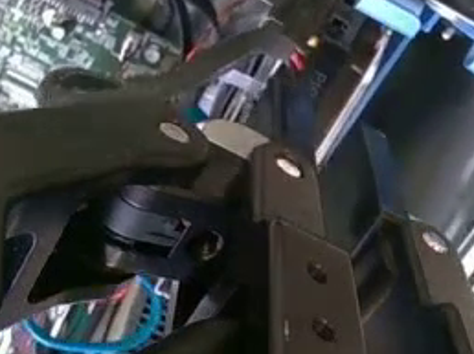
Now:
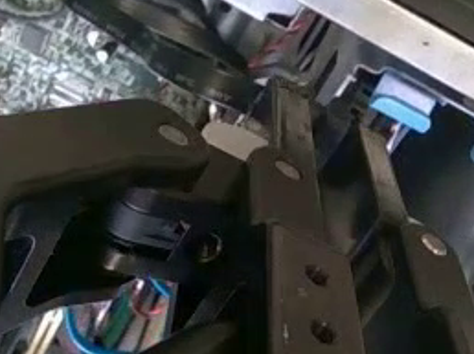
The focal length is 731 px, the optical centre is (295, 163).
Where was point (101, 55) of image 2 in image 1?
[58, 34]
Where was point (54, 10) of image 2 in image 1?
out of view
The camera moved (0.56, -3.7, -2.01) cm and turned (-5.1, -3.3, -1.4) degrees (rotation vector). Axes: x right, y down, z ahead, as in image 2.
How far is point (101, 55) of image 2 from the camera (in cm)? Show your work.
In image 1: (58, 34)
Lens distortion: small
Corrected for the turn = (58, 34) rotated by (5.1, 3.3, 1.4) degrees = (103, -37)
Shift in y = -37 - 55 = -92 px
Pixels from centre = -37 - 163 = -200 px
Depth = (focal length * move down - pixels from centre * move ahead) / shift = (731 * (-3.7) - (-200) * (-2.01)) / (-92) = (-2704.7 - 402) / (-92) = -3106.7 / (-92) = 33.8 cm
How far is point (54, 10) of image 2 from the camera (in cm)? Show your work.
In image 1: out of view, so can't triangulate
Depth by eye ~ 33.2 cm
